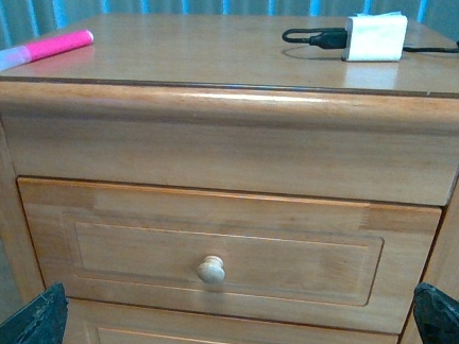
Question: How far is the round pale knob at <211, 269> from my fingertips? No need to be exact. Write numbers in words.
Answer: twenty-nine centimetres

